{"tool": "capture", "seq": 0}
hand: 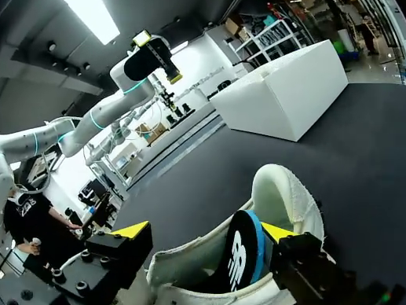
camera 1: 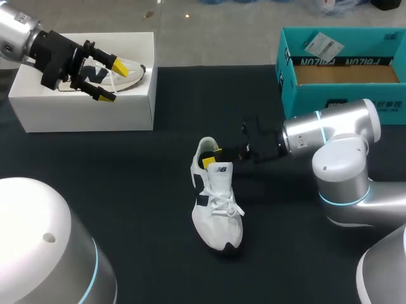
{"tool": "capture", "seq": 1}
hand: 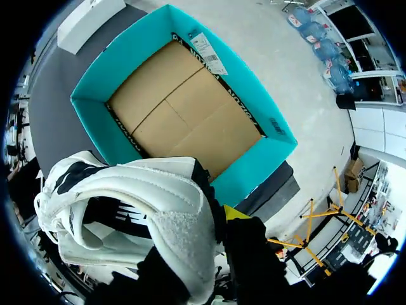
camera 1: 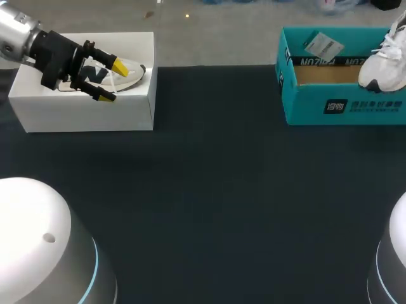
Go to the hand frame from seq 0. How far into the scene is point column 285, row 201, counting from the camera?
9 cm

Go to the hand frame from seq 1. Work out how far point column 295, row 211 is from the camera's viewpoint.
143 cm

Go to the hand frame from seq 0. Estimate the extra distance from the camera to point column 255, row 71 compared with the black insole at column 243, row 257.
52 cm

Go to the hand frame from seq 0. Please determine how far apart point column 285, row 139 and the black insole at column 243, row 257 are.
30 cm

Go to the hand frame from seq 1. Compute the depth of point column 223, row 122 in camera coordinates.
34 cm

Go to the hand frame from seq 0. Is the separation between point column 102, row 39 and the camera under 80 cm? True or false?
false

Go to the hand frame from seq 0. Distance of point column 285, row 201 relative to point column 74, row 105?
556 cm

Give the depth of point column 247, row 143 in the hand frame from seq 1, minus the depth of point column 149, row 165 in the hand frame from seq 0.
-89 cm

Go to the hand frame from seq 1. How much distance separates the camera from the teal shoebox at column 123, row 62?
21 cm

